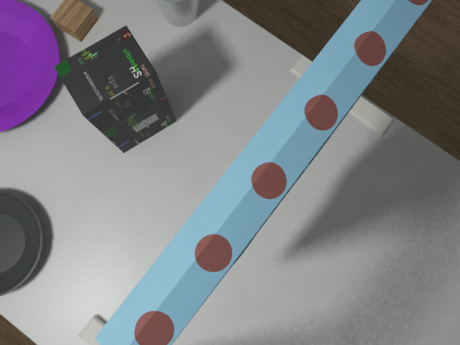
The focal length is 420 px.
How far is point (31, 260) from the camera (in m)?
0.55
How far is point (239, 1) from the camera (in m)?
1.42
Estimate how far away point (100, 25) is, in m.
0.62
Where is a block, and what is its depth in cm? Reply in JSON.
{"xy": [75, 19], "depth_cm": 59.6}
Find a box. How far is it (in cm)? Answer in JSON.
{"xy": [118, 90], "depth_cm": 42.8}
